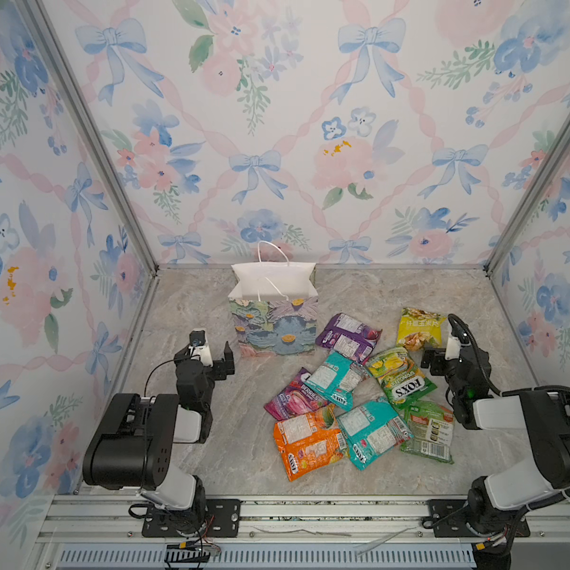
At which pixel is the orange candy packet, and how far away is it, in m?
(306, 443), 0.825 m
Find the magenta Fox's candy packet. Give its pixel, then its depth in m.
(297, 398), 0.896 m
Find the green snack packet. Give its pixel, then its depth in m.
(425, 441), 0.849 m
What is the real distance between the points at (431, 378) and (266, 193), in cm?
70.7
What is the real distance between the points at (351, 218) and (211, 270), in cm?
50.3
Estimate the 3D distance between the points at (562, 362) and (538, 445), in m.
0.562
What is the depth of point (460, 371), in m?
0.756
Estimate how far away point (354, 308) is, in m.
1.124
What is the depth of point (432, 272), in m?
1.222
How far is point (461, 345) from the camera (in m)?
0.937
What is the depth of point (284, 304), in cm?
80.3
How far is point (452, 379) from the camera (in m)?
0.804
